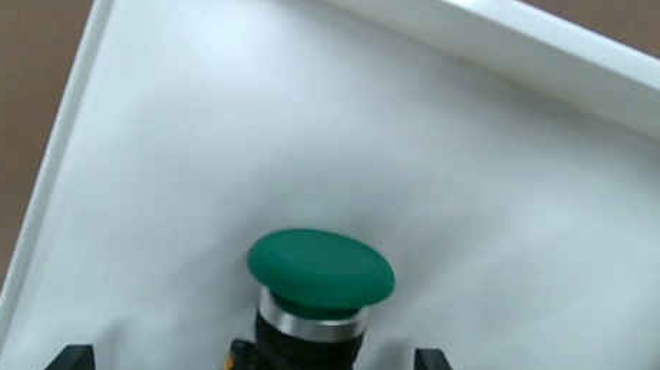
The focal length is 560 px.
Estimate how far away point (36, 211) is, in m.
0.158
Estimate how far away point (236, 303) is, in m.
0.171
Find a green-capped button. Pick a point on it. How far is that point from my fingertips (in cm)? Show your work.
Where the fingertips would meet: at (259, 363), depth ≈ 16.4 cm
Green-capped button: at (319, 274), depth ≈ 14.3 cm
Forward = object depth − fingertip depth = 14.3 − 16.4 = -2.1 cm
Right of the fingertips ≈ 1.7 cm
Down from the fingertips ≈ -3.1 cm
Straight-line distance = √(forward² + right² + down²) = √((-2.1)² + 1.7² + (-3.1)²) = 4.1 cm
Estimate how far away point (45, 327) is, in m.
0.170
